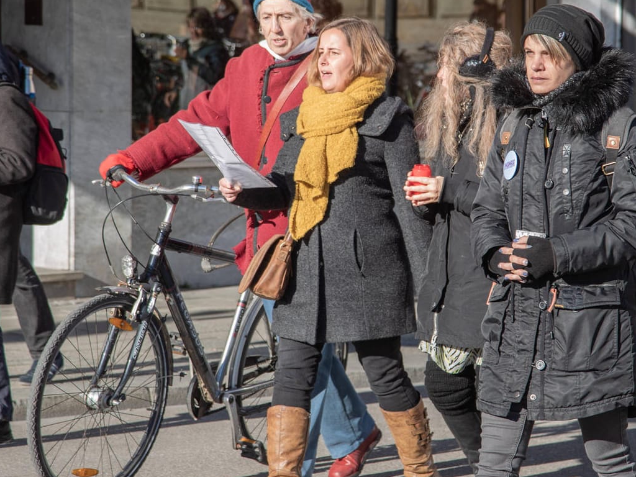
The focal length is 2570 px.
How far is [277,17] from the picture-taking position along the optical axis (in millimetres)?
10565

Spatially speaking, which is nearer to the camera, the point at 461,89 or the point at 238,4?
the point at 461,89

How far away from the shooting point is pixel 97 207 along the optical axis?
65.7ft

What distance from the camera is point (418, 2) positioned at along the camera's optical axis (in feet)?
79.5

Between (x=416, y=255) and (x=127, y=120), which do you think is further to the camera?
(x=127, y=120)

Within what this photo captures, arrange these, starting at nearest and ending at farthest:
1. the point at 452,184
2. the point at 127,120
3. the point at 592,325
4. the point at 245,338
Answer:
1. the point at 592,325
2. the point at 452,184
3. the point at 245,338
4. the point at 127,120

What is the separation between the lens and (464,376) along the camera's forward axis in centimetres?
958

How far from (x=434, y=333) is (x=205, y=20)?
12859 mm

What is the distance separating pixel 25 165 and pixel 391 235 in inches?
89.9

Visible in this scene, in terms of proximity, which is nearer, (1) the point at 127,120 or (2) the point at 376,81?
(2) the point at 376,81

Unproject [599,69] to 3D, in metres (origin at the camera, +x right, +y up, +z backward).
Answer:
(0.84, 0.51, -7.70)

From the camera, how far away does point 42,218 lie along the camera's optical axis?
1187cm

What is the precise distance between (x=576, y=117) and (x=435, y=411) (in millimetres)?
6497

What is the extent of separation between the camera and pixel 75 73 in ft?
65.3

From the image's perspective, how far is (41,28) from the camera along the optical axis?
2007 cm

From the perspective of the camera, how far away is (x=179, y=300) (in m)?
10.6

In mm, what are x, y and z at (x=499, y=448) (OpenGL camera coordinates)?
(551, -638, -7768)

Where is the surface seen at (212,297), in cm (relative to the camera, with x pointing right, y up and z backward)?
(-83, -46, -2032)

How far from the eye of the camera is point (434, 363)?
9.61 meters

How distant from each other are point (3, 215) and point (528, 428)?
445 centimetres

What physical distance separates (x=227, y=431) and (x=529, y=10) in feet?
43.4

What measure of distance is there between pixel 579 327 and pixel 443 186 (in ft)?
6.17

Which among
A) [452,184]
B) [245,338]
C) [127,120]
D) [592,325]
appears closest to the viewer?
[592,325]
